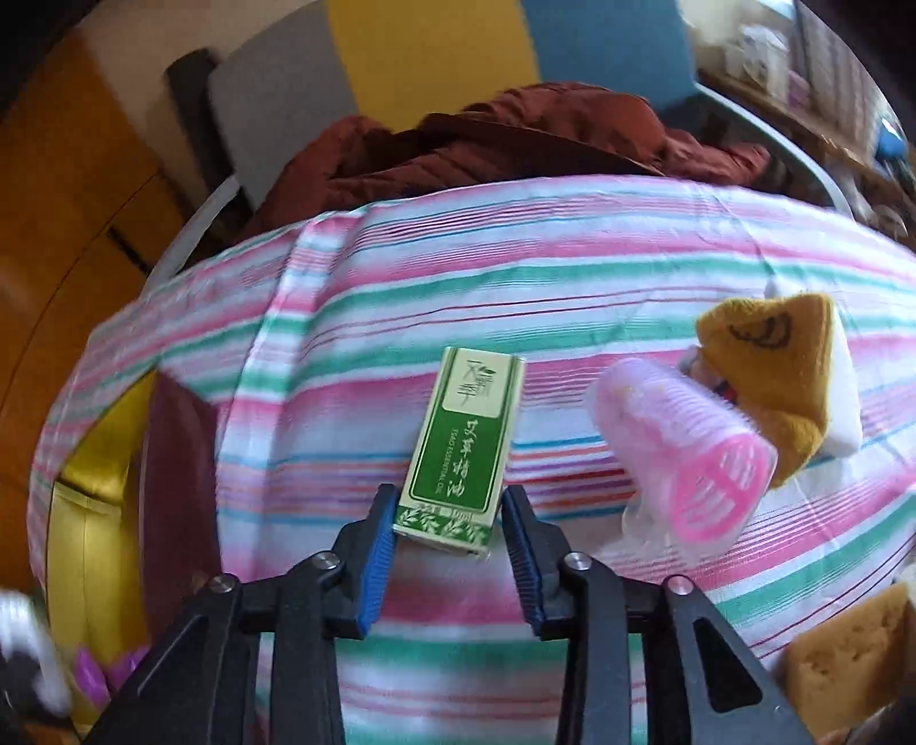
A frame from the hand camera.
If a photographer sorted just the pink hair roller at (687,458) and the red-brown jacket at (515,132) into near and far layers, would the red-brown jacket at (515,132) go in the background or the foreground?
Answer: The background
If you pan a magnifier upward starting at the photo's bottom edge, which of the pink hair roller at (687,458) or the red-brown jacket at (515,132) does it pass over first?
Answer: The pink hair roller
Would it be correct to say the red-brown jacket at (515,132) sits farther from the lens than the pink hair roller at (687,458)?
Answer: Yes
